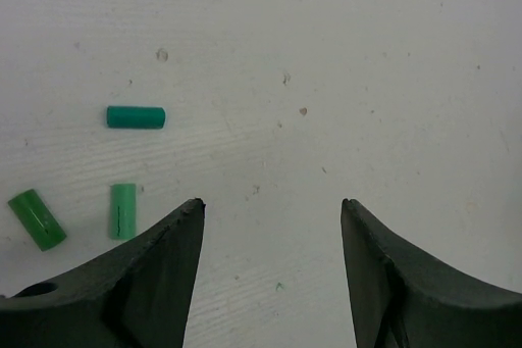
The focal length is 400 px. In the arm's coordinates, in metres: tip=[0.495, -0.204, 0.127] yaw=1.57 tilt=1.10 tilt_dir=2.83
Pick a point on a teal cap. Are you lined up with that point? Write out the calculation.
Teal cap: at (122, 193)
Where the gripper would land, going straight down: (188, 207)
Error right in the picture ≈ -0.038 m
Error up in the picture ≈ 0.008 m
Picture right, in the arm's axes = (cos(yaw), sin(yaw)) = (cos(1.57), sin(1.57)) = (0.001, 1.000)
Picture up, in the arm's axes = (-sin(yaw), cos(yaw)) = (-1.000, 0.001)
Move = error right × picture right + error up × picture up = -0.038 × (0.001, 1.000) + 0.008 × (-1.000, 0.001) = (-0.008, -0.038) m
New position = tip + move = (0.495, -0.204) + (-0.008, -0.038) = (0.487, -0.242) m
Length of the move = √((-0.008)² + (-0.038)²) = 0.039 m
Lined up (within 0.02 m)? 0.039 ≥ 0.02, so no
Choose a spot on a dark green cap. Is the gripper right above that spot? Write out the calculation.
Dark green cap: at (120, 116)
Where the gripper would land, going straight down: (188, 207)
Error right in the picture ≈ -0.043 m
Error up in the picture ≈ 0.049 m
Picture right, in the arm's axes = (cos(yaw), sin(yaw)) = (cos(1.57), sin(1.57)) = (0.001, 1.000)
Picture up, in the arm's axes = (-sin(yaw), cos(yaw)) = (-1.000, 0.001)
Move = error right × picture right + error up × picture up = -0.043 × (0.001, 1.000) + 0.049 × (-1.000, 0.001) = (-0.049, -0.043) m
New position = tip + move = (0.495, -0.204) + (-0.049, -0.043) = (0.446, -0.247) m
Length of the move = √((-0.049)² + (-0.043)²) = 0.065 m
Lined up (within 0.02 m)? 0.065 ≥ 0.02, so no
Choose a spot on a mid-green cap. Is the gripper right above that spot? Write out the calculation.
Mid-green cap: at (27, 205)
Where the gripper would land, going straight down: (188, 207)
Error right in the picture ≈ -0.082 m
Error up in the picture ≈ 0.001 m
Picture right, in the arm's axes = (cos(yaw), sin(yaw)) = (cos(1.57), sin(1.57)) = (0.001, 1.000)
Picture up, in the arm's axes = (-sin(yaw), cos(yaw)) = (-1.000, 0.001)
Move = error right × picture right + error up × picture up = -0.082 × (0.001, 1.000) + 0.001 × (-1.000, 0.001) = (-0.001, -0.082) m
New position = tip + move = (0.495, -0.204) + (-0.001, -0.082) = (0.494, -0.286) m
Length of the move = √((-0.001)² + (-0.082)²) = 0.082 m
Lined up (within 0.02 m)? 0.082 ≥ 0.02, so no
